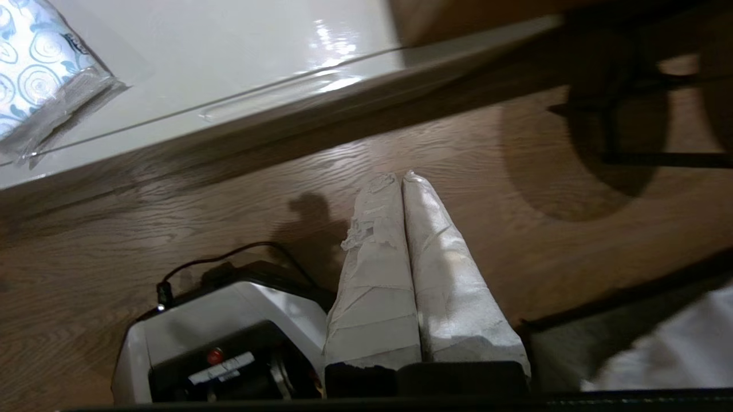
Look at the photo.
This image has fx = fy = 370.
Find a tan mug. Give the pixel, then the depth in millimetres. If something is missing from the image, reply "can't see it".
can't see it
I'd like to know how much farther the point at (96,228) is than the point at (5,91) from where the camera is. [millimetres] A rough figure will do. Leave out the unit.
624
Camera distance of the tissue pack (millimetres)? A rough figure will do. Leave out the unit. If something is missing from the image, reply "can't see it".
266
